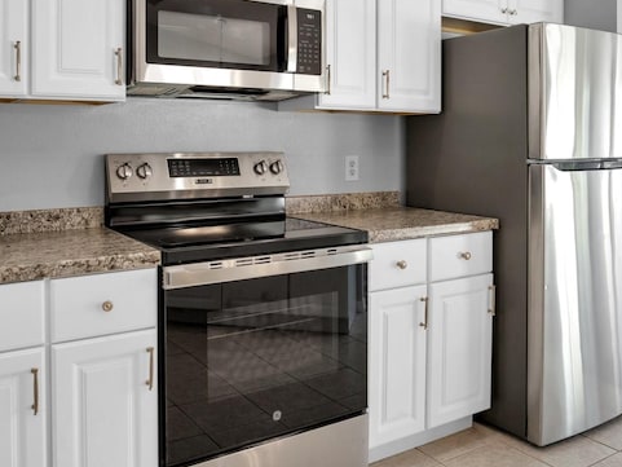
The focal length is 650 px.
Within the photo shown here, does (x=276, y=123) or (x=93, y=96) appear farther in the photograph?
(x=276, y=123)

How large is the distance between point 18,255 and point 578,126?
204 cm

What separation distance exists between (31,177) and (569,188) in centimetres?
197

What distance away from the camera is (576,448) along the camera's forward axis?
2614 millimetres

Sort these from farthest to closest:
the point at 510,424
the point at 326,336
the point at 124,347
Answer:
the point at 510,424, the point at 326,336, the point at 124,347

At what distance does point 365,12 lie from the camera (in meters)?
2.55

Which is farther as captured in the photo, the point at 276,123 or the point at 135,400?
the point at 276,123

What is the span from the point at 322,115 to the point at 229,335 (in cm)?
127

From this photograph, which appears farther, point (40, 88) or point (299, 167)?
point (299, 167)

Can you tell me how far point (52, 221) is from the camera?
87.9 inches

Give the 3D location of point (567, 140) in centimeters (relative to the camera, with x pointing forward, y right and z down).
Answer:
(251, 98, -36)

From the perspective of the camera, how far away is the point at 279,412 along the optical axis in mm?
2084

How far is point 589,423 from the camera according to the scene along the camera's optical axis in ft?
8.89

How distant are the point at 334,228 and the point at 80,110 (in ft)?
3.21

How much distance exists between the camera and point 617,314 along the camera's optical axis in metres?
2.78

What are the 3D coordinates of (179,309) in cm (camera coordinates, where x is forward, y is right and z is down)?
(184, -37, 21)

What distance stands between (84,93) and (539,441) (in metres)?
2.09

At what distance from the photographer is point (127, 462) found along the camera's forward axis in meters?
1.83

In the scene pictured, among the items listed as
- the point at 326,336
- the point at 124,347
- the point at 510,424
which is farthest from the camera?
the point at 510,424

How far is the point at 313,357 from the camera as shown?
2.14 m

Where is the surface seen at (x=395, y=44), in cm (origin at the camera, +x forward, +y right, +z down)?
(265, 34, -77)

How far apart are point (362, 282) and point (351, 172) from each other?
868 millimetres

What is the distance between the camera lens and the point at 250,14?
222 cm
